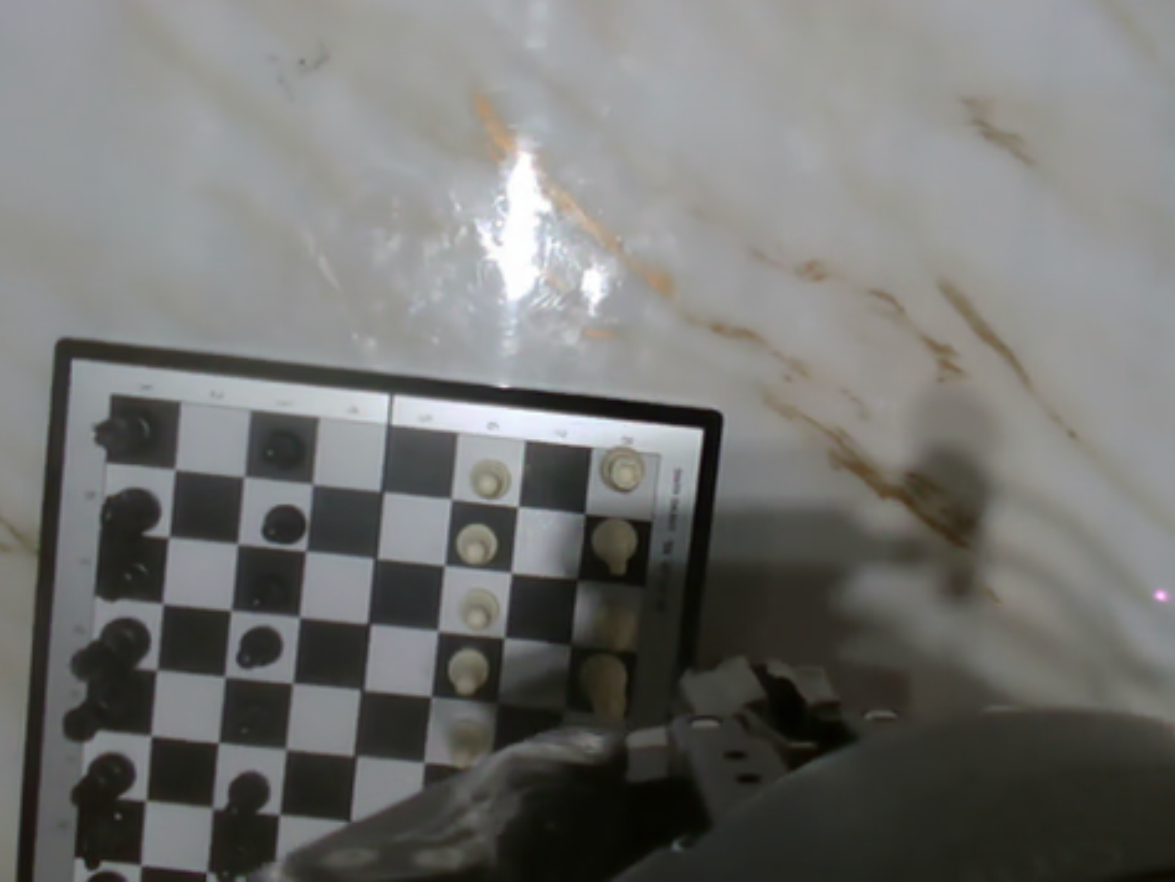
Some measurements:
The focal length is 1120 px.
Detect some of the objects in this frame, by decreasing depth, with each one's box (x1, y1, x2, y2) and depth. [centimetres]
- white chess piece: [447, 721, 489, 770], 37.7 cm
- white chess piece: [579, 653, 628, 721], 37.6 cm
- black chess piece: [72, 753, 137, 807], 37.6 cm
- white chess piece: [594, 604, 638, 651], 37.6 cm
- white chess piece: [447, 648, 489, 696], 37.6 cm
- white chess piece: [460, 589, 499, 631], 37.4 cm
- white chess piece: [591, 519, 638, 576], 37.3 cm
- black and white chessboard: [20, 343, 720, 882], 37.3 cm
- white chess piece: [455, 524, 499, 566], 37.1 cm
- black chess piece: [97, 554, 154, 601], 37.1 cm
- black chess piece: [261, 504, 308, 544], 37.1 cm
- white chess piece: [470, 460, 512, 499], 37.1 cm
- black chess piece: [236, 626, 283, 668], 37.0 cm
- white chess piece: [601, 447, 646, 492], 37.0 cm
- black chess piece: [261, 430, 308, 472], 37.0 cm
- black chess piece: [102, 487, 161, 537], 36.9 cm
- black chess piece: [94, 412, 157, 457], 36.8 cm
- black chess piece: [72, 619, 152, 681], 36.5 cm

